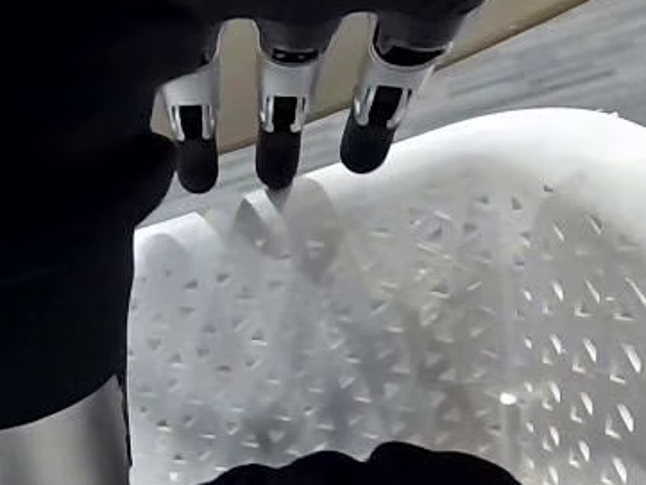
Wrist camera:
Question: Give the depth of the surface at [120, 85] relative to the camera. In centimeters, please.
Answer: roughly 4.8cm

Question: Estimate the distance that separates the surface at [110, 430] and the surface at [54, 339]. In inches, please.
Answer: roughly 0.6in

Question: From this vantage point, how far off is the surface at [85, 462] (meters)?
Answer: roughly 0.055m

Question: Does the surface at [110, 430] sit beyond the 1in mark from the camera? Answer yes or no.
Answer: yes

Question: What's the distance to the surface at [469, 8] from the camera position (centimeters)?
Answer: roughly 8.7cm

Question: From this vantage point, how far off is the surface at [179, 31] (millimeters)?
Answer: roughly 53mm

